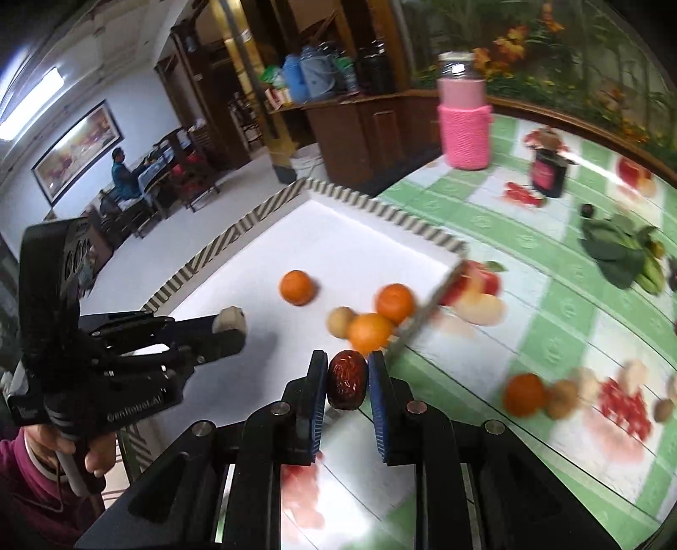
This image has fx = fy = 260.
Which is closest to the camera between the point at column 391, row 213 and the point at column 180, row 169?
point at column 391, row 213
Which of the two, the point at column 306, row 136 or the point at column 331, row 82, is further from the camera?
point at column 306, row 136
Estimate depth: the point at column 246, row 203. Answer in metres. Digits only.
2.20
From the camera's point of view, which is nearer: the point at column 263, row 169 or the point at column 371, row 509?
point at column 371, row 509
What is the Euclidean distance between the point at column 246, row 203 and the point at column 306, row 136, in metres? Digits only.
0.84
